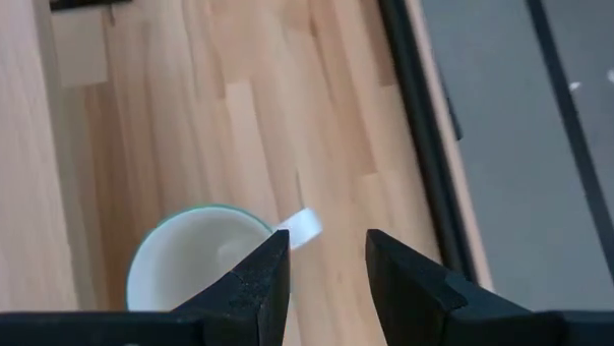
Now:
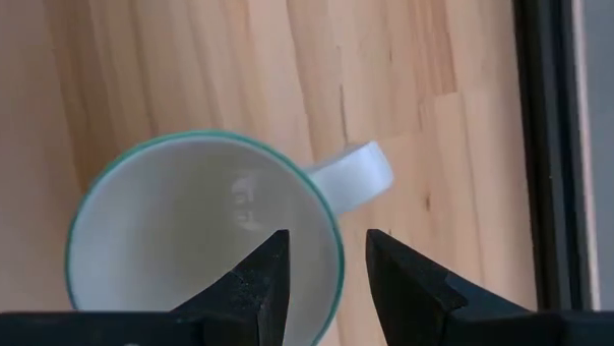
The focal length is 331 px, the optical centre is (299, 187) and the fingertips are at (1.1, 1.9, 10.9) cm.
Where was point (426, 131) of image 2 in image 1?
[357, 202]
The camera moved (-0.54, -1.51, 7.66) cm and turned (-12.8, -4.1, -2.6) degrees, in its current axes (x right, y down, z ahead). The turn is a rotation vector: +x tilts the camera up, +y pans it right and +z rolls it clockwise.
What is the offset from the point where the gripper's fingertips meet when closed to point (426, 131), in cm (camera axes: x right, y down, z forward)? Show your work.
In image 1: (357, 202)
Lens distortion: small
Corrected for the turn = (357, 202) rotated by (12.8, 4.1, 2.6) degrees = (384, 130)
Parallax in x = 384 - 426 = -42 px
Pixels from centre = 384 - 299 = 85 px
Depth = (focal length · move right - pixels from centre · move ahead) / parallax = (331 · (-0.54) - 85 · 7.66) / (-42) = (-178.74 - 651.1) / (-42) = -829.84 / (-42) = 19.8 cm
Right of the camera = (x - centre x) · depth / focal length = (426 - 299) · 19.8 / 331 = 7.6 cm
Down from the camera = (y - centre y) · depth / focal length = (131 - 187) · 19.8 / 331 = -3.3 cm
Offset = (right, down, depth) - fingertips = (7.6, -3.3, 19.8) - (1.1, 1.9, 10.9) = (6.5, -5.2, 8.9) cm
Between the fingers? no
